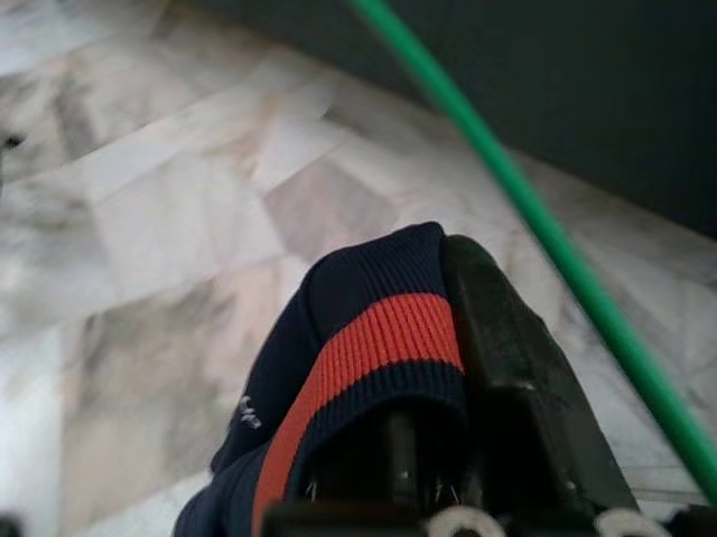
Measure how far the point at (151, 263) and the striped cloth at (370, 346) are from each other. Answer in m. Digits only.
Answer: 0.86
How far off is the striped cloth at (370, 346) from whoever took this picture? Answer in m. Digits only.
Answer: 0.06
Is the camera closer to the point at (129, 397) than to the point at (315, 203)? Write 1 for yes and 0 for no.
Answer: 1
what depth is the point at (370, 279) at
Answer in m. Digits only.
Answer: 0.07
